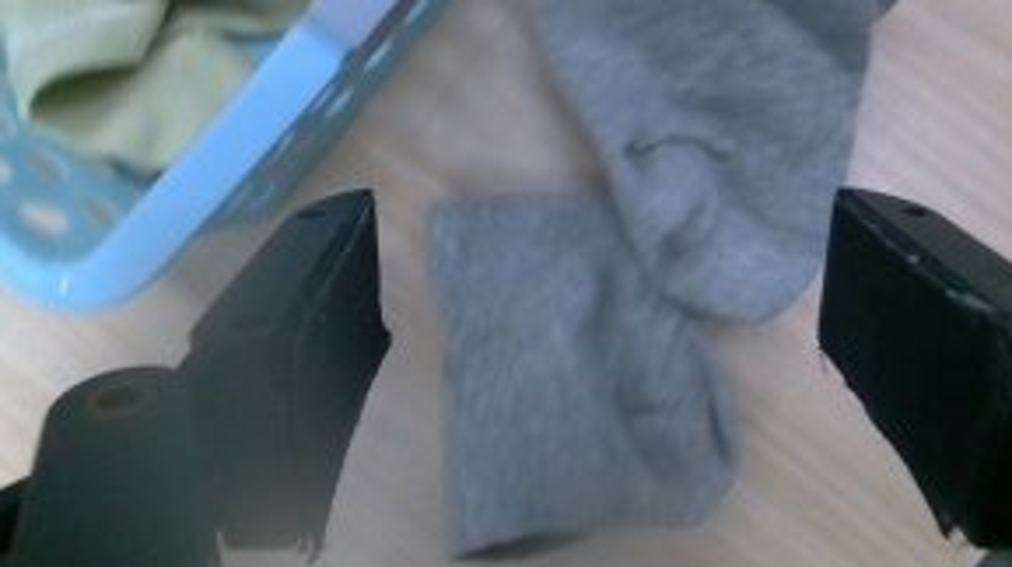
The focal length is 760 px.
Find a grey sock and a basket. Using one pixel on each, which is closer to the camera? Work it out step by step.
Grey sock: pixel (590, 442), depth: about 18.3 cm
Basket: pixel (68, 225), depth: about 14.3 cm
Compare the depths: 14.3 < 18.3
Closer to the camera: basket
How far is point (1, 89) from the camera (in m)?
0.172
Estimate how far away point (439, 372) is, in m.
0.208
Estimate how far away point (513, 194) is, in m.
0.207
